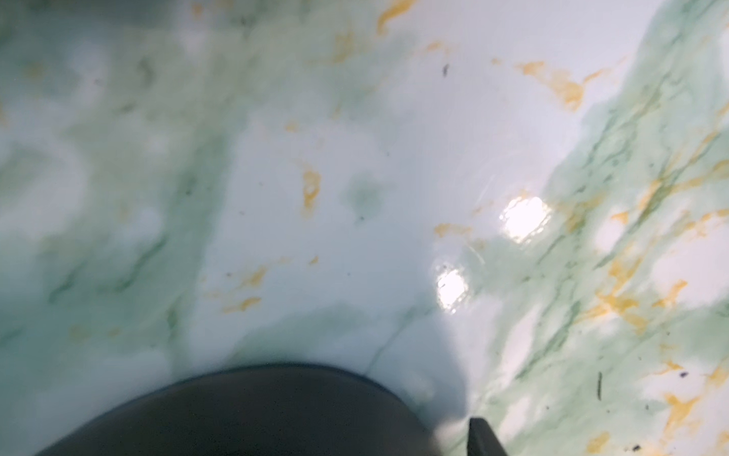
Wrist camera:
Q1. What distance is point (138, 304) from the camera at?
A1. About 7.8cm

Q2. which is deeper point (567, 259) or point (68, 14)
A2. Point (567, 259)

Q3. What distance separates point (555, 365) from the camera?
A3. About 9.4cm

